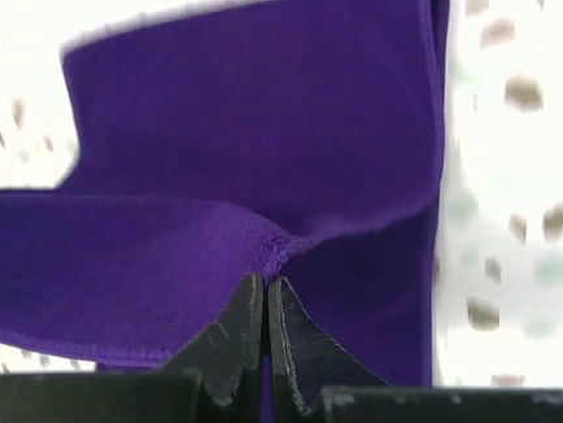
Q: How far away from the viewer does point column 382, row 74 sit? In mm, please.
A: Point column 382, row 74 sits about 313 millimeters away.
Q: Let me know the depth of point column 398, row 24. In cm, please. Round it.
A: Around 30 centimeters.
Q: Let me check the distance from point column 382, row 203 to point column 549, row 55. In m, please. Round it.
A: Looks like 0.12 meters.
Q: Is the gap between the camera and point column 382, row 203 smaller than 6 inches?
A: no
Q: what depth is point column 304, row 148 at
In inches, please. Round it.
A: Somewhere near 13 inches.
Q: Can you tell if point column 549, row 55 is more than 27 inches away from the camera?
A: no
